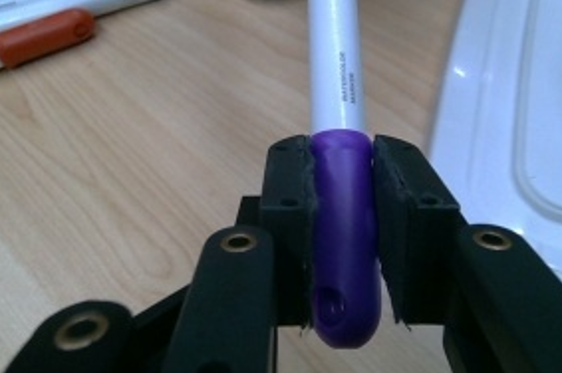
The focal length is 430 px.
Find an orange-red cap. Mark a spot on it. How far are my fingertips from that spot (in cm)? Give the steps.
Where the fingertips would meet: pixel (339, 166), depth ≈ 11.2 cm
Orange-red cap: pixel (56, 32), depth ≈ 21.4 cm
Forward = object depth − fingertip depth = 21.4 − 11.2 = 10.2 cm
Right of the fingertips ≈ -13.3 cm
Down from the fingertips ≈ -6.1 cm
Distance = √(forward² + right² + down²) = √(10.2² + (-13.3)² + (-6.1)²) = 17.8 cm
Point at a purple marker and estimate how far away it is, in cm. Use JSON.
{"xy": [344, 264], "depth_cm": 8.7}
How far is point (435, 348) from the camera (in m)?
0.149
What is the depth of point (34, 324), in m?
0.152
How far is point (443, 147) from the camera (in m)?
0.180
